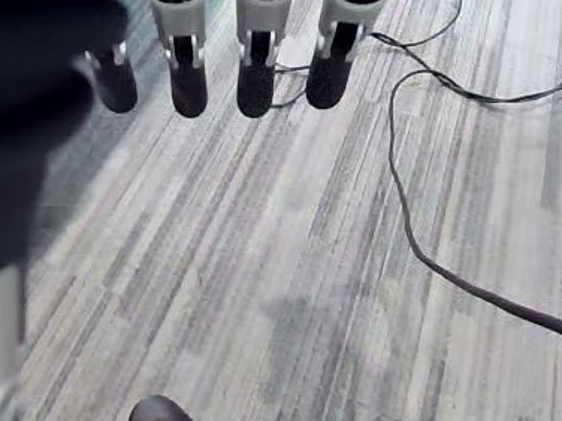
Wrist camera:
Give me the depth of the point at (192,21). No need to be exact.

Roughly 15 cm

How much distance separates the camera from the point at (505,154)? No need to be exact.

Roughly 81 cm

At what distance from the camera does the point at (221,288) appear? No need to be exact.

Roughly 63 cm

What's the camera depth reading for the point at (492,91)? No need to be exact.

Roughly 87 cm

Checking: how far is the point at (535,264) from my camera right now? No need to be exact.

Roughly 72 cm

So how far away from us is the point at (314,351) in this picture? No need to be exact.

Roughly 61 cm

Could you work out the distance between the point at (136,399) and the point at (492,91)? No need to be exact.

Roughly 77 cm

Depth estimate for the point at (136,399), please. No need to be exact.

Roughly 55 cm

